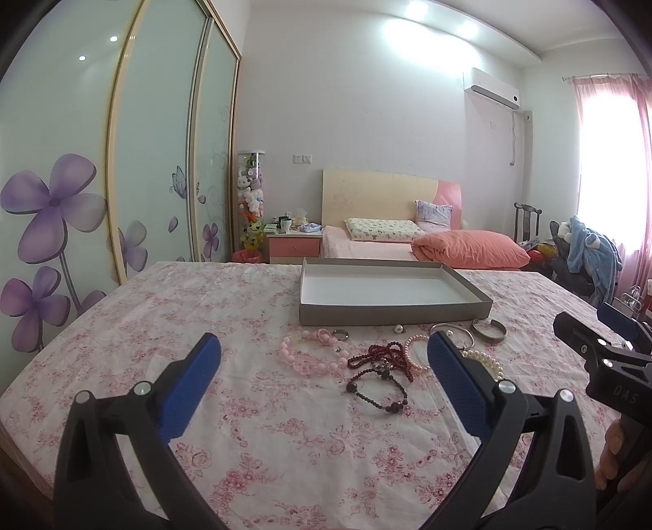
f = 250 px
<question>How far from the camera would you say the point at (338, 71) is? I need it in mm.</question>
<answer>The point at (338, 71) has a depth from the camera of 1945 mm.</answer>
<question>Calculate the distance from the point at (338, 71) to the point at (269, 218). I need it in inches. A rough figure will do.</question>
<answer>The straight-line distance between the point at (338, 71) and the point at (269, 218) is 66 in.</answer>
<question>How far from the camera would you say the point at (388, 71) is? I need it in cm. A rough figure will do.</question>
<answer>Along the camera's viewing axis, the point at (388, 71) is 196 cm out.</answer>
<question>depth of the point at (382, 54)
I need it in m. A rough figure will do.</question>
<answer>The depth of the point at (382, 54) is 1.88 m.</answer>
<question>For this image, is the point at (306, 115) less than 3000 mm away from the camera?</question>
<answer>yes</answer>
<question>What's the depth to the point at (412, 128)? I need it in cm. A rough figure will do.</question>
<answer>The camera sees the point at (412, 128) at a depth of 219 cm.</answer>
